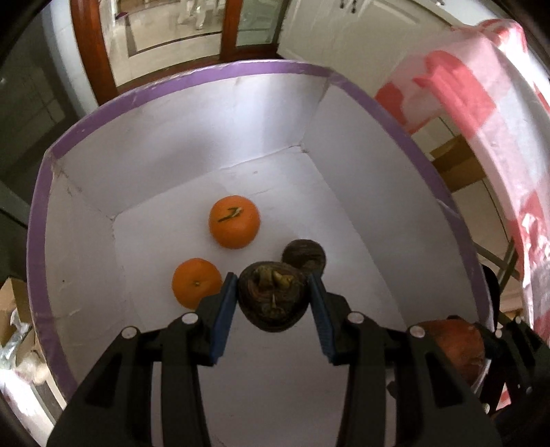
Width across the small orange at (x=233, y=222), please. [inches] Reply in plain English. In reality, the small orange at (x=233, y=222) is 1.7 inches wide.
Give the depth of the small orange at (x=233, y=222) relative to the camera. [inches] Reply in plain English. Looking through the camera, the small orange at (x=233, y=222) is about 6.5 inches away.
